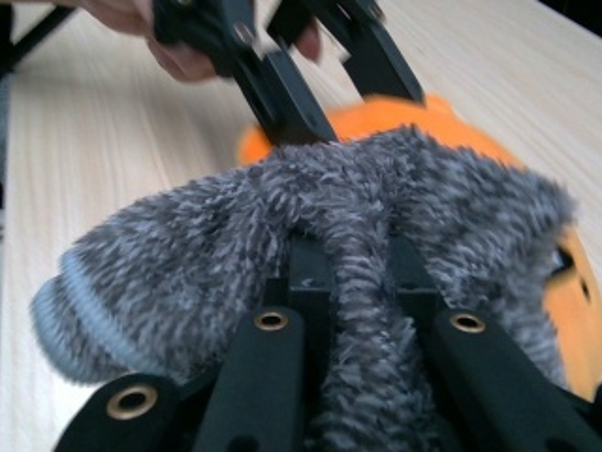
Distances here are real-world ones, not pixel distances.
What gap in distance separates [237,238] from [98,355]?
0.035 metres

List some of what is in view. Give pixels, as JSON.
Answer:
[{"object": "fuzzy grey sock", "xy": [283, 234]}]

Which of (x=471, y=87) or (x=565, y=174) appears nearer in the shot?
(x=565, y=174)

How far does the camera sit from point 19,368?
16.2 cm

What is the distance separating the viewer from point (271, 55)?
0.435 feet

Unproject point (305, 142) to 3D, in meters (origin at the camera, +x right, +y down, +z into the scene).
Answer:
(0.002, -0.028, 0.135)

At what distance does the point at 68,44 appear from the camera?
1.069 ft

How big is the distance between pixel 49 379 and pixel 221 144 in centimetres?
16.3

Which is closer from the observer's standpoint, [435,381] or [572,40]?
[435,381]

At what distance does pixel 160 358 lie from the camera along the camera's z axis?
0.078 meters

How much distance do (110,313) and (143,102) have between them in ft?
0.806

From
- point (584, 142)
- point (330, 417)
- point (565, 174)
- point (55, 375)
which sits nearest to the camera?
point (330, 417)

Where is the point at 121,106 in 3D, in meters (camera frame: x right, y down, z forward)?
(-0.124, -0.082, 0.281)

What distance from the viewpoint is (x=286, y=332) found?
0.065 metres

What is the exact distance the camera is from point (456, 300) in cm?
8.7

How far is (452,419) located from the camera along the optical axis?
0.062 meters

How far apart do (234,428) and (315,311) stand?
0.027 metres

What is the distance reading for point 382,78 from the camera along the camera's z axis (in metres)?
0.167
